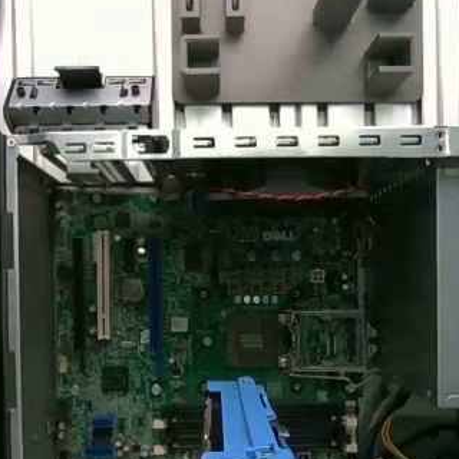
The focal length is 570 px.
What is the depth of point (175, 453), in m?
0.456
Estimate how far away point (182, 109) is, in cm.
47.6
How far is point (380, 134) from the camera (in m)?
0.299
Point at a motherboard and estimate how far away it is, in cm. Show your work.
Pixel: (182, 291)
Endpoints: (58, 338), (368, 336)
Size in the image = √((368 − 58)² + (338 − 336)²) = 310 px
Real size ≈ 24.5 cm
Distance = focal length × real size / size in the image = 570 × 24.5 / 310 = 45.0 cm
